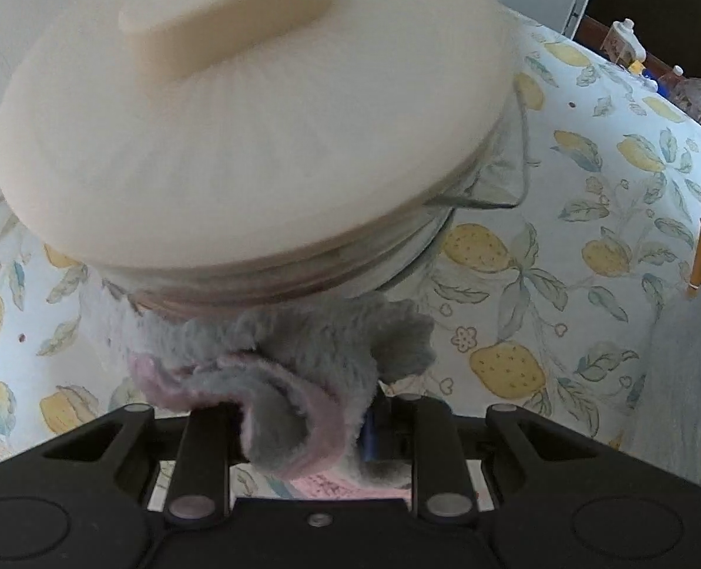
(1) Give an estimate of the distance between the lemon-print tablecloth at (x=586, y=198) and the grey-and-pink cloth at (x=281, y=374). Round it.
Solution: 11 inches
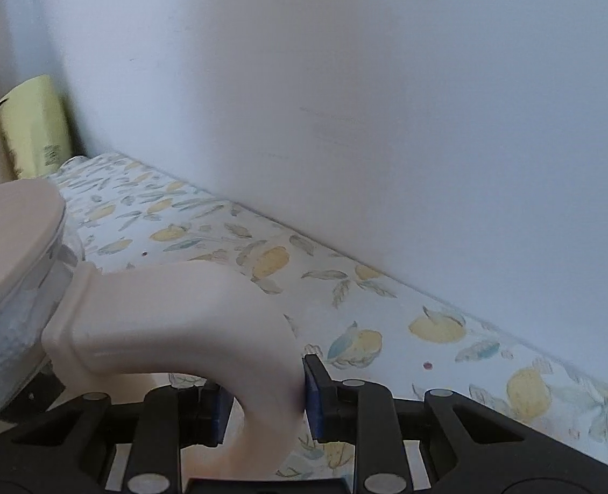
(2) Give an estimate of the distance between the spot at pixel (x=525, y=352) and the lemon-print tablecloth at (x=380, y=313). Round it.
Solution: 4 inches
